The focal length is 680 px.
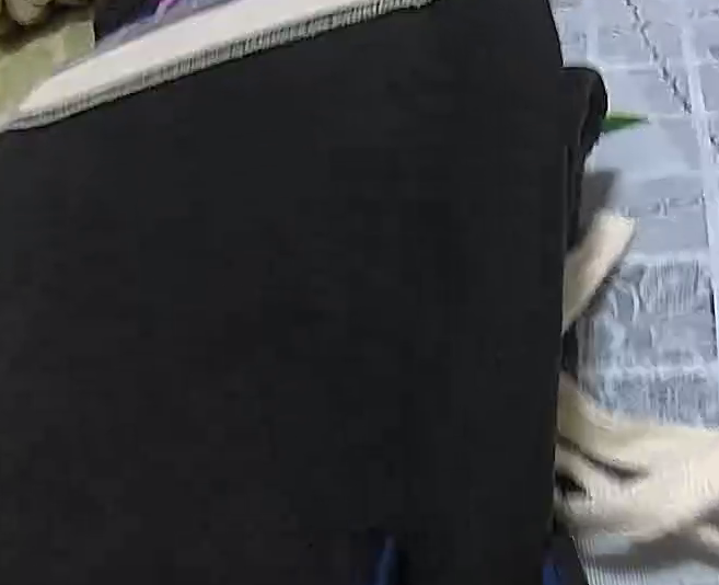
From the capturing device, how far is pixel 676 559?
0.421 ft

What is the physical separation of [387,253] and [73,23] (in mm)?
753

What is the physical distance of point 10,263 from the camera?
0.25m

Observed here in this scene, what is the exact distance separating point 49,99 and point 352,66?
7.81 inches

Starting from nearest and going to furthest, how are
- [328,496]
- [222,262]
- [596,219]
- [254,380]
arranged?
[328,496], [254,380], [222,262], [596,219]

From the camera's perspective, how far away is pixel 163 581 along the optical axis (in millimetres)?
134

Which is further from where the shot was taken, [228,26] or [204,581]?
[228,26]

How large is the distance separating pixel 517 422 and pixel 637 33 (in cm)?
22.8

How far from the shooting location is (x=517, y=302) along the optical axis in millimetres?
131

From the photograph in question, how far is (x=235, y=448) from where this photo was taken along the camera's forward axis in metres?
0.14

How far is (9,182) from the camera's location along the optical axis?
0.30 meters

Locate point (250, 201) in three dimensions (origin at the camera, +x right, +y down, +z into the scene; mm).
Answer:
(-31, -26, 189)

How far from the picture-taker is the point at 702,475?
0.420 ft

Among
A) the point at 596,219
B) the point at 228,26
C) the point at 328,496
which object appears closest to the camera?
the point at 328,496

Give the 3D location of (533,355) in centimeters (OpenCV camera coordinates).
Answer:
(3.2, 1.2, 12.3)

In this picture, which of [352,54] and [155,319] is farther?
[352,54]

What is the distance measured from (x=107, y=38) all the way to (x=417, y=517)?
616 millimetres

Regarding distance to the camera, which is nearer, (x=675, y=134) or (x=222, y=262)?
(x=222, y=262)

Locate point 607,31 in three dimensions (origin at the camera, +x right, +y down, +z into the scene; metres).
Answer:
(0.107, -0.122, 0.277)

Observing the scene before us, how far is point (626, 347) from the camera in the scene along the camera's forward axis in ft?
0.56

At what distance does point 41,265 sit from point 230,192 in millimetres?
95

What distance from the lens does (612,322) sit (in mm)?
179

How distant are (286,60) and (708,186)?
5.97 inches
